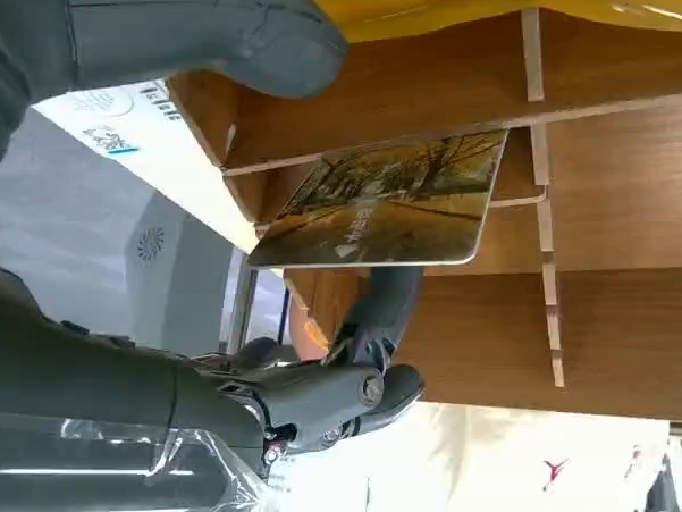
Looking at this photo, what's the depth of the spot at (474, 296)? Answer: 24.0 cm.
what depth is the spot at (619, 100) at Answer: 11.2 cm.
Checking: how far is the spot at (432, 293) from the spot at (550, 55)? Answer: 14.5 cm.
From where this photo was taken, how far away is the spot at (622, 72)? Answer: 11.4 cm.
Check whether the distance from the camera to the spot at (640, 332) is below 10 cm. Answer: No.
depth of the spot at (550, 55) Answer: 12.3 cm.
